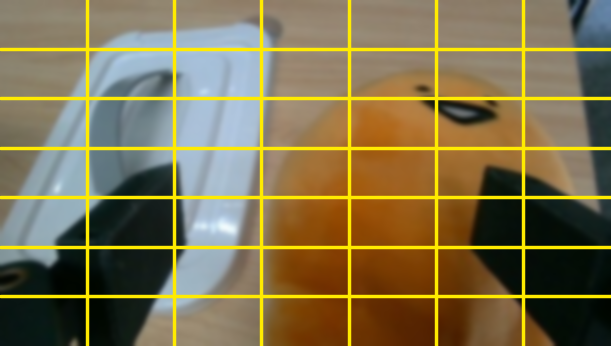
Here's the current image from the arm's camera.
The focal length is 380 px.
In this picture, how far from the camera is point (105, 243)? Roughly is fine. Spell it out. six centimetres
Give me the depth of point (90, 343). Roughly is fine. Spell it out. seven centimetres
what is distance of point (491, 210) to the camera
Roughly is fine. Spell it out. nine centimetres
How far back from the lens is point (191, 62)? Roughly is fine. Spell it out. thirty-one centimetres
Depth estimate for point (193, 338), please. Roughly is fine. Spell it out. twenty centimetres
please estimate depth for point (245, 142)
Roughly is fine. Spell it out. twenty-six centimetres
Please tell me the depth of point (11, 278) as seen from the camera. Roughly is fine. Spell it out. six centimetres
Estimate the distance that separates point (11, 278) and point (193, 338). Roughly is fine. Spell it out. sixteen centimetres
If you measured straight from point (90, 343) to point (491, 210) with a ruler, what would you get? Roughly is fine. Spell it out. nine centimetres
